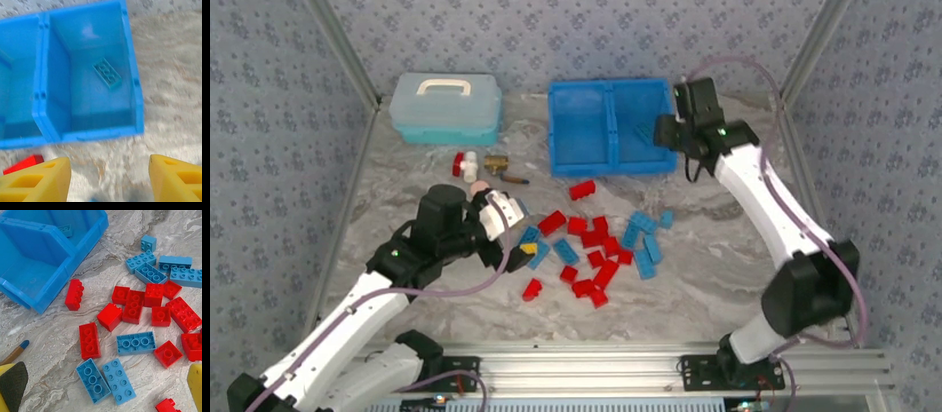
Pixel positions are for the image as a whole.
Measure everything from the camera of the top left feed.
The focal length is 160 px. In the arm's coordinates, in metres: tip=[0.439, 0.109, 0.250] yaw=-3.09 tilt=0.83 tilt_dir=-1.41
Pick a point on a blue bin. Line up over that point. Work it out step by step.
Blue bin: at (40, 105)
Spot straight below the gripper: (124, 165)
Gap right in the picture ≈ -0.116 m
Gap up in the picture ≈ 0.085 m
Picture right, in the arm's axes = (cos(yaw), sin(yaw)) = (cos(-3.09), sin(-3.09)) = (-0.999, -0.052)
Picture up, in the arm's axes = (-sin(yaw), cos(yaw)) = (0.052, -0.999)
Move = gap right × picture right + gap up × picture up = -0.116 × (-0.999, -0.052) + 0.085 × (0.052, -0.999) = (0.120, -0.079) m
Target = tip + move = (0.439, 0.109) + (0.120, -0.079) = (0.559, 0.030) m
Length of the move = √(0.120² + (-0.079)²) = 0.144 m
Lined up before moving (within 0.02 m)? 0.144 ≥ 0.02, so no
